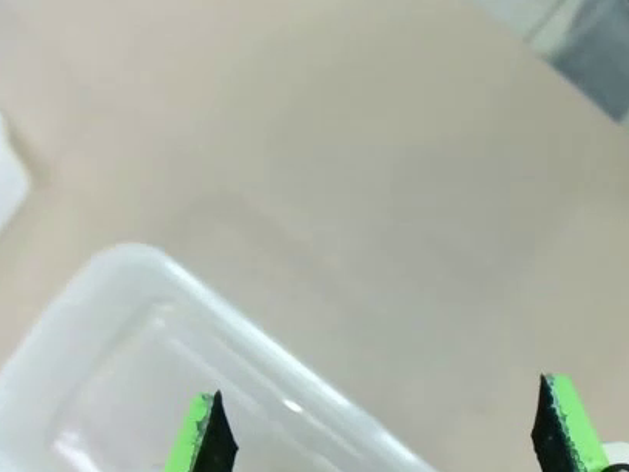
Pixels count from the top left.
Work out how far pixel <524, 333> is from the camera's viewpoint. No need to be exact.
44 centimetres.
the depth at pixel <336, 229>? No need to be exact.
45 centimetres.
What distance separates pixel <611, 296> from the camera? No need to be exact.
45 centimetres.
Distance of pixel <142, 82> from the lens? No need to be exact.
47 centimetres.
